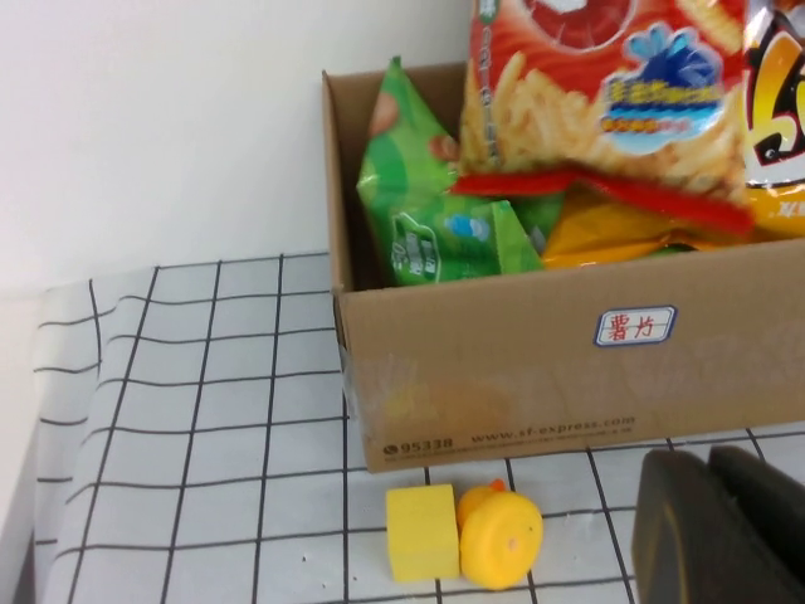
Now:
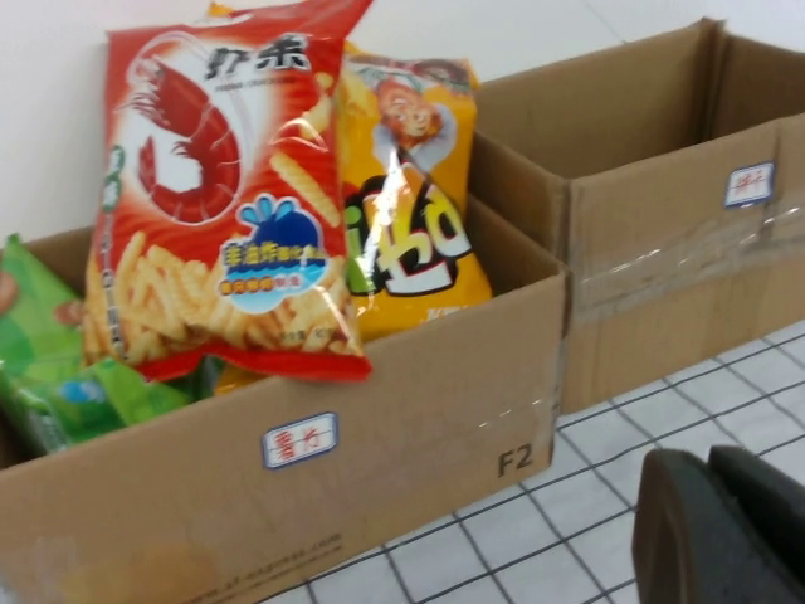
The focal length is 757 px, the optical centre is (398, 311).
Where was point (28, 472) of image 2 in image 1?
[401, 297]
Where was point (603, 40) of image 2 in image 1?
out of view
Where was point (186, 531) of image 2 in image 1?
[506, 379]
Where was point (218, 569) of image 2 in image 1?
[519, 417]
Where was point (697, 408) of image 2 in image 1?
out of view
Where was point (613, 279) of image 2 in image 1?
out of view
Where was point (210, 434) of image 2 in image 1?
[557, 301]
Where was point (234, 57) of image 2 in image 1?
out of view
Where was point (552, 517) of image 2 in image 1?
out of view
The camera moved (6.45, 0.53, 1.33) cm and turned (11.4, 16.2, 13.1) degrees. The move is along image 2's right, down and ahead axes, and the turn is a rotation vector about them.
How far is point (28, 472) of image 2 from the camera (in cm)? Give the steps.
In image 1: (401, 297)
Lens distortion: small
With the camera's turn undone = (401, 297) rotated by (-11.4, -16.2, -13.1) degrees = (195, 477)
Shift in x = 195 - 28 = 167 px
Pixels from centre = 195 - 398 = -203 px
Depth = (focal length * move right - pixels from centre * move ahead) / shift = (757 * 6.45 - (-203) * 1.33) / 167 = (4882.65 - (-269.99)) / 167 = 5152.64 / 167 = 30.9 cm
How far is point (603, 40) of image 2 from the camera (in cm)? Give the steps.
In image 1: out of view, so can't triangulate
Estimated depth: about 61.4 cm
